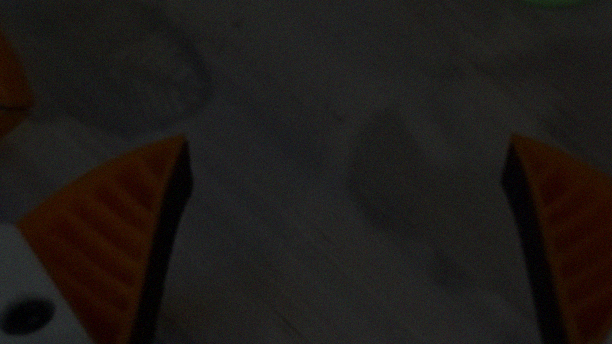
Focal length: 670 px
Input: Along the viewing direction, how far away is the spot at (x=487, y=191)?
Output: About 15.5 inches
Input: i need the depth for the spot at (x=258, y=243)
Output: About 17.3 inches
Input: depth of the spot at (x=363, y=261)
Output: About 16.6 inches
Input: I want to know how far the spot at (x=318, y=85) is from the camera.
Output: About 16.3 inches
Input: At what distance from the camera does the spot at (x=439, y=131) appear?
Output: About 15.6 inches
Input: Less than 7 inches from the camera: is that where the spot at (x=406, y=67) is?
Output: No
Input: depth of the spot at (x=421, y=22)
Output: About 15.3 inches
